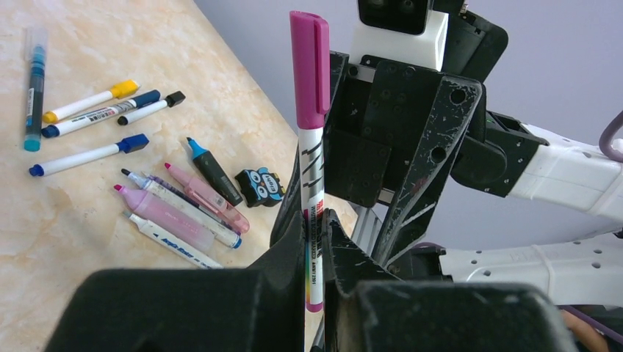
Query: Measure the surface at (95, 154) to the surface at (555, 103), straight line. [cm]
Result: approximately 67.0cm
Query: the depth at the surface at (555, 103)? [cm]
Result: approximately 53.9cm
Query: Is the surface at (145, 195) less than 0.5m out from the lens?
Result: yes
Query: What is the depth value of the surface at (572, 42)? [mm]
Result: approximately 501mm
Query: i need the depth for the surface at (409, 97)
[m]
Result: approximately 0.190m
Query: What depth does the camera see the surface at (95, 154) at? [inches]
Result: approximately 11.0in
